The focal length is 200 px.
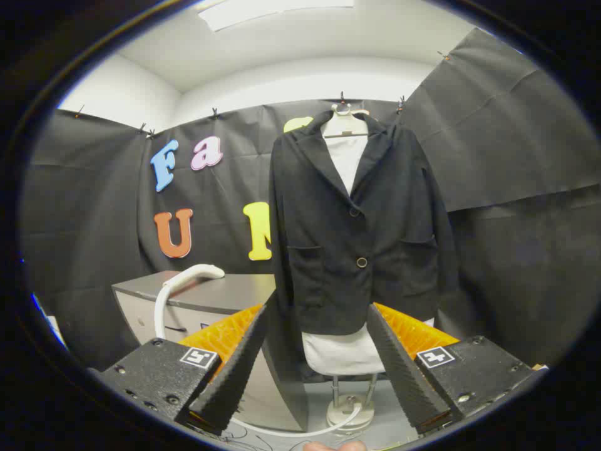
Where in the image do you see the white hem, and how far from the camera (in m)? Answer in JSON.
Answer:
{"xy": [340, 351], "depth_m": 0.375}

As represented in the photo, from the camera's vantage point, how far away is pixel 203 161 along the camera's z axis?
989 mm

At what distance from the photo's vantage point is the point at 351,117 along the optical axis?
0.51 m

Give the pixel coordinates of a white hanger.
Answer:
(344, 125)

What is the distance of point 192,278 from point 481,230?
928mm

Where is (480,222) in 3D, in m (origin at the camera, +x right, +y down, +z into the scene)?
(0.593, -0.017, 0.469)

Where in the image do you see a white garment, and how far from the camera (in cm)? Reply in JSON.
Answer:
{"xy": [347, 156], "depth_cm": 48.1}

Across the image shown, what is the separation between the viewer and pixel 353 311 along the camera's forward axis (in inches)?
14.92

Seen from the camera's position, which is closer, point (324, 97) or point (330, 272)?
point (330, 272)

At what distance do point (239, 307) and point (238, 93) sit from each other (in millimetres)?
1515

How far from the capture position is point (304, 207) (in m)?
0.47

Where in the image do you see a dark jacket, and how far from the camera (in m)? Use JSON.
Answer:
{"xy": [353, 232], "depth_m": 0.427}

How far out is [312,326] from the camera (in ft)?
1.32

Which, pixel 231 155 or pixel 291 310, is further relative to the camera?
pixel 231 155

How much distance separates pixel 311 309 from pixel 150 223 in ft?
3.69

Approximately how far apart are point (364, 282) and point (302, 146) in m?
0.41

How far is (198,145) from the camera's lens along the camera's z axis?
99.5 cm

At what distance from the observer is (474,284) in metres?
0.50

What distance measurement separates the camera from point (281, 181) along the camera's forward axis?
52.4 cm

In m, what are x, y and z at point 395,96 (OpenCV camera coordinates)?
(0.599, -0.993, 0.953)

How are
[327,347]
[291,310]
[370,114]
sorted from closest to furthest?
[327,347] < [291,310] < [370,114]
